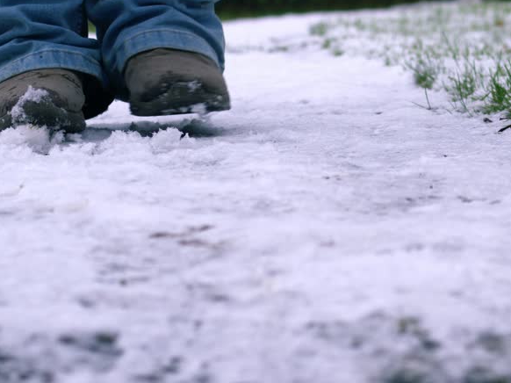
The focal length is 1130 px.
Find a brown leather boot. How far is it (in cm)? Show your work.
Pixel: (175, 83)
Edges: (125, 79), (227, 89)
Span in pixels = √((227 − 125)² + (89 − 79)²) = 102 px
Real span ≈ 11.3 cm
Distance from the camera = focal length × real span ÷ span in pixels = 1130 × 11.3 ÷ 102 = 125.2 cm
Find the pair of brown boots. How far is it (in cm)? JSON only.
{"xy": [141, 80], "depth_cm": 124.3}
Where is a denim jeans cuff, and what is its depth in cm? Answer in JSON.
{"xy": [38, 63], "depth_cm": 126.7}
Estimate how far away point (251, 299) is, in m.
0.84
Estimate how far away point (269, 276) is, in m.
0.86
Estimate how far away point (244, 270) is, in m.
0.87
